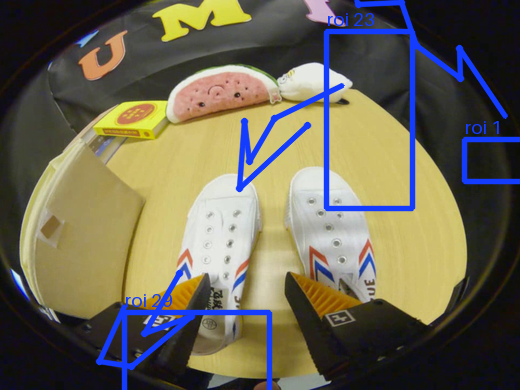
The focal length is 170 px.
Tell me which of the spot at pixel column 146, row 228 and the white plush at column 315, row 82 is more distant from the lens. the white plush at column 315, row 82
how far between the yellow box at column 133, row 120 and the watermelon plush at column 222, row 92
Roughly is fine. 276 millimetres
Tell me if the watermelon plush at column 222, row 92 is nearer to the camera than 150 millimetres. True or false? false
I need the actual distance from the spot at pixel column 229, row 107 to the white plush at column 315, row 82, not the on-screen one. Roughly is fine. 222 millimetres
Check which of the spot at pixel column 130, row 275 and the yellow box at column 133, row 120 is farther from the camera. the yellow box at column 133, row 120
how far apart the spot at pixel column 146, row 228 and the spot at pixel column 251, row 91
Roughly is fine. 394 millimetres
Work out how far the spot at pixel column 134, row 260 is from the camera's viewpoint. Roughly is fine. 192 millimetres
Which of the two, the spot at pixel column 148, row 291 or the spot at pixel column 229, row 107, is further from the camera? the spot at pixel column 229, row 107
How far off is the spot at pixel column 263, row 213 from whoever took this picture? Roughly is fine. 214 millimetres
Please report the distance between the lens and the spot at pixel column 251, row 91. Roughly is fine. 342 millimetres
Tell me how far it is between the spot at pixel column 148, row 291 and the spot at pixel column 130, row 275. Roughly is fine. 47 millimetres
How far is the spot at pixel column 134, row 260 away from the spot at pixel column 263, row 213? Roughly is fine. 209 millimetres
